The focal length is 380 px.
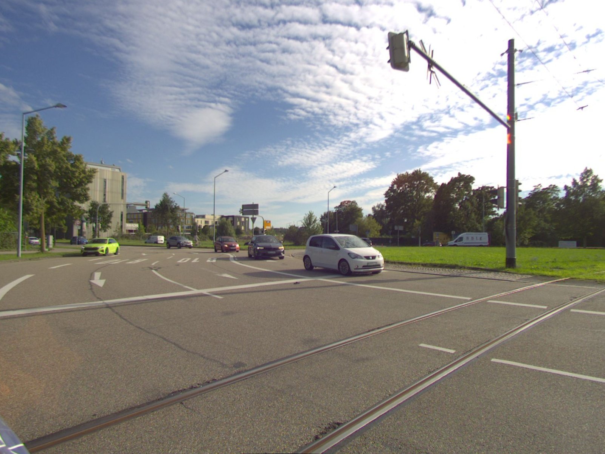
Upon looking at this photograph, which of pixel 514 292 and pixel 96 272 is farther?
pixel 96 272

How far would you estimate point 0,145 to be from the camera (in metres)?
19.5

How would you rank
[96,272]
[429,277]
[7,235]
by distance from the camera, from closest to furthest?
[429,277], [96,272], [7,235]

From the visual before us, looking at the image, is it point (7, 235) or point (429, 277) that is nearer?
point (429, 277)

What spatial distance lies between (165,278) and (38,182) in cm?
2311

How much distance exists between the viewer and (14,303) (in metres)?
7.87

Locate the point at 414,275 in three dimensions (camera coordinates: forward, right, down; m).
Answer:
(13.56, 3.94, 1.67)

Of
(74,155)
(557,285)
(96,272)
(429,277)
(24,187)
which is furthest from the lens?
(74,155)

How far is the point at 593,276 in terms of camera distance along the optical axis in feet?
41.7

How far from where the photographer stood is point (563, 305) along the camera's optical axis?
26.4 ft

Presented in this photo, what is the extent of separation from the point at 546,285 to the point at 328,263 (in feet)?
22.1

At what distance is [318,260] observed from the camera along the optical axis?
1476 centimetres

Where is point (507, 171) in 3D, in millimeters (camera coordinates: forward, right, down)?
(14762, 7788, -2060)

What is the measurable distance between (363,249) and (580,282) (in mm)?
6591

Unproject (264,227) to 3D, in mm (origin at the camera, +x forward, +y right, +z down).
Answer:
(65749, -6778, 147)

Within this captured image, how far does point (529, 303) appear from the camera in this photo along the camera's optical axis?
7.97m

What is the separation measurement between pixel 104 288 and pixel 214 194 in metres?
42.6

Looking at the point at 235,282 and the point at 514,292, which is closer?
the point at 514,292

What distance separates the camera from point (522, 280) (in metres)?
11.9

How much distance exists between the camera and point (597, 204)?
60.5 m

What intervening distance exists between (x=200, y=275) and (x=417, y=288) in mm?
7797

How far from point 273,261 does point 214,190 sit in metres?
33.6

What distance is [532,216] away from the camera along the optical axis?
6543 cm
